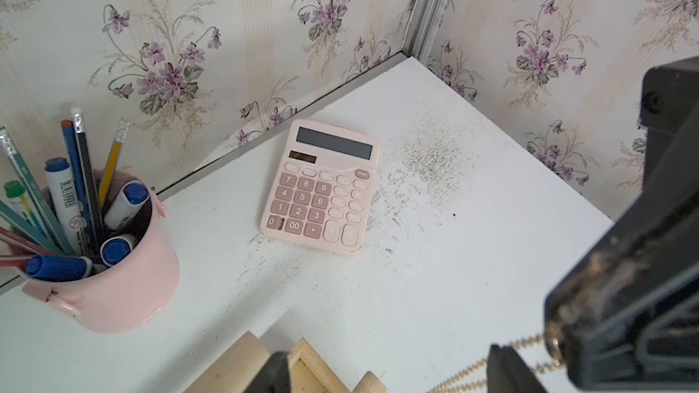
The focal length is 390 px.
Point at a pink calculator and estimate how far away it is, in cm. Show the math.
Position in the image: (319, 195)
Edges: (308, 246), (338, 127)
Size in the image = √((338 - 308)² + (246 - 127)²) = 123 px
True size ≈ 14.7 cm
Depth = focal length · true size / size in the image = 390 · 14.7 / 123 = 46.6 cm
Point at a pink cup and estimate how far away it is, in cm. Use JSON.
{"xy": [111, 301], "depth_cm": 30.8}
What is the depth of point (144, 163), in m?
0.427
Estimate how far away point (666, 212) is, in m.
0.083
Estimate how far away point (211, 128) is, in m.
0.478
